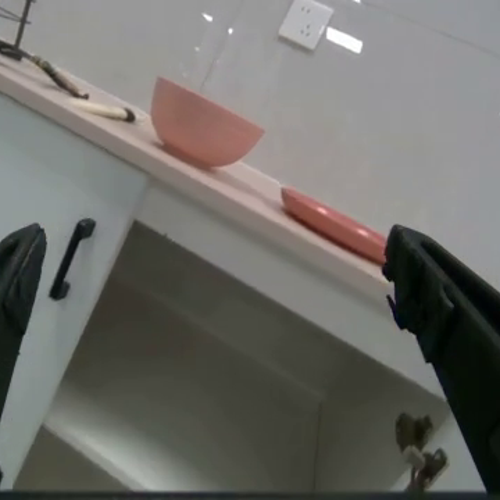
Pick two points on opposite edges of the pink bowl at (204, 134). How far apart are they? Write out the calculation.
Physical size ≈ 12.2 cm
Edge pixels: (151, 106), (243, 155)
Apparent size = √((243 - 151)² + (155 - 106)²) = 104 px
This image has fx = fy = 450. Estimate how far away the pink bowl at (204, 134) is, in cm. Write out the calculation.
Distance from the camera = focal length · physical size / apparent size = 450 · 12.2 / 104 = 52.8 cm
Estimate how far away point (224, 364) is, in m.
0.860
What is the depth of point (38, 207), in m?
0.517
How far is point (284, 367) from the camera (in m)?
0.910
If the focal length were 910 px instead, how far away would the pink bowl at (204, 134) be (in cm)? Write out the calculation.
Distance from the camera = focal length · physical size / apparent size = 910 · 12.2 / 104 = 106.8 cm
